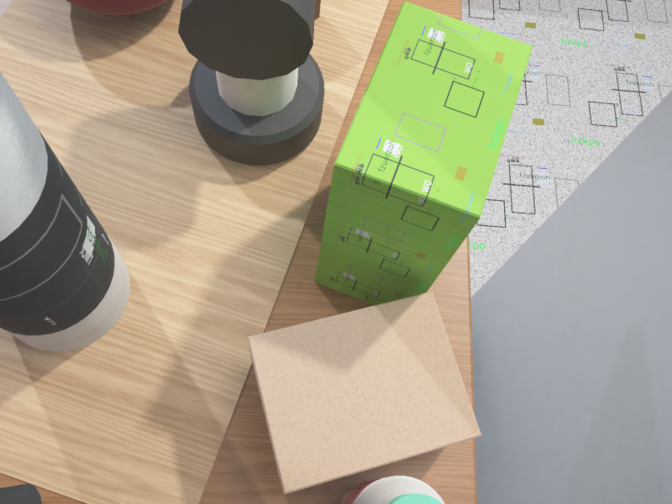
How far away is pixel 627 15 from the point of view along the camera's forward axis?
1.727 metres

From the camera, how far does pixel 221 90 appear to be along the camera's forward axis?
0.395m

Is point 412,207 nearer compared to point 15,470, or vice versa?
point 412,207

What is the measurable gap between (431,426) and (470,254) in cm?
115.5

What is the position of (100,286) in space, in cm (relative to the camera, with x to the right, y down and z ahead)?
(-12.5, 1.9, 33.4)

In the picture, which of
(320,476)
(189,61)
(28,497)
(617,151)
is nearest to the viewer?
(28,497)

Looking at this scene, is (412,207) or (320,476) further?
(320,476)

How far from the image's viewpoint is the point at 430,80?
0.278 meters

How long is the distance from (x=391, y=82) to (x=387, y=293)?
0.453ft

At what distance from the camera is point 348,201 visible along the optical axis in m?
0.284

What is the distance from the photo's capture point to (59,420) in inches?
14.06

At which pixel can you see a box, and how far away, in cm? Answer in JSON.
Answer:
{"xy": [418, 155], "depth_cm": 26.3}

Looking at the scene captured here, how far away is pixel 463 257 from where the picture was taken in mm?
416

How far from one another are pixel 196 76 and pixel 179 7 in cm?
9.7

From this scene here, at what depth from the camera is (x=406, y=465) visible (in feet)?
1.198

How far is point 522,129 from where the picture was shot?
1.561m

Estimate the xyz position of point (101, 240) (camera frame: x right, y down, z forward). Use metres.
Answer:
(-0.122, -0.006, 0.326)

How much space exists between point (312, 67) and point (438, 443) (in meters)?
0.253
